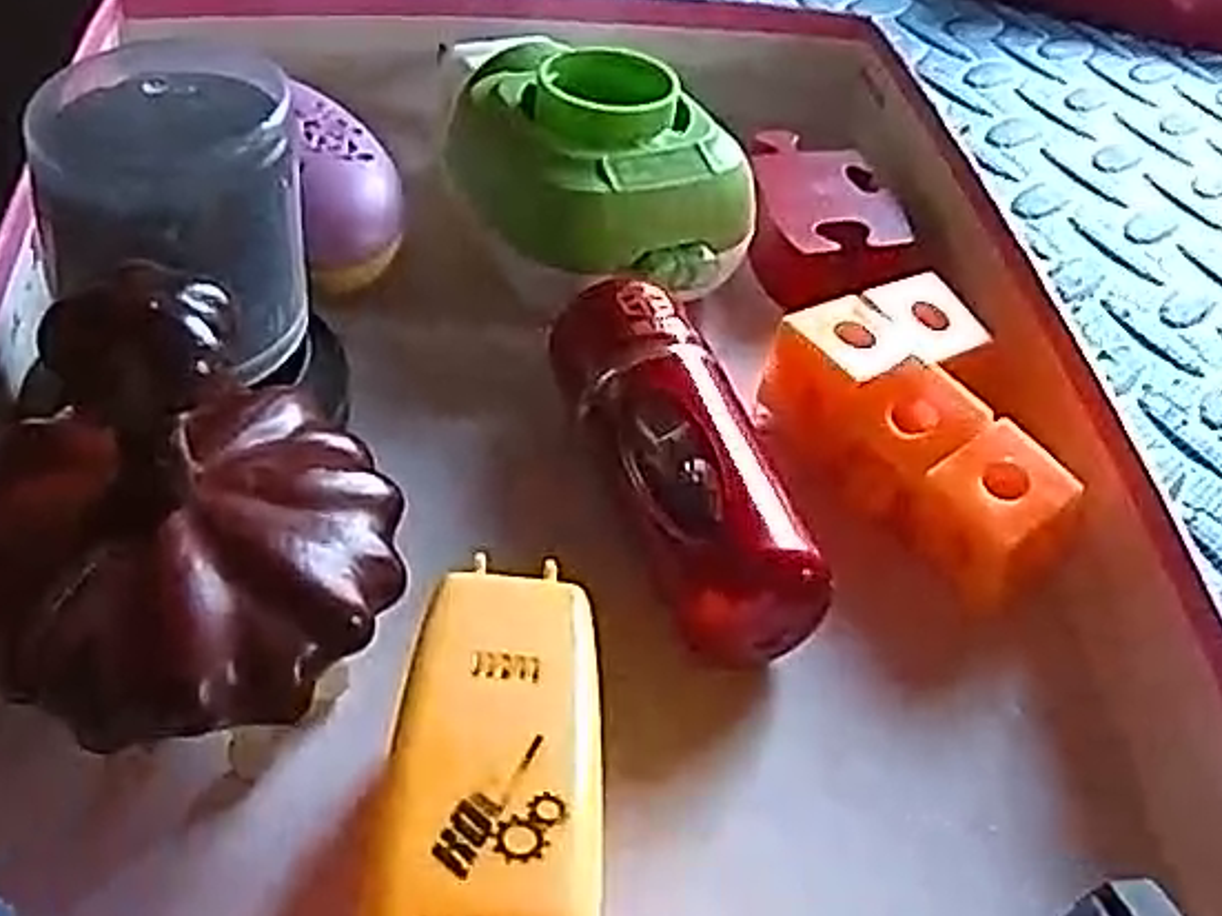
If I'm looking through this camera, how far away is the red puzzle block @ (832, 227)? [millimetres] 275 millimetres
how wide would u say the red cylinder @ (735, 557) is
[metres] 0.024 metres
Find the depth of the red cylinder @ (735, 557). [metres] 0.197 metres
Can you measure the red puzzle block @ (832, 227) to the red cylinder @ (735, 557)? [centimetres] 10.7 centimetres
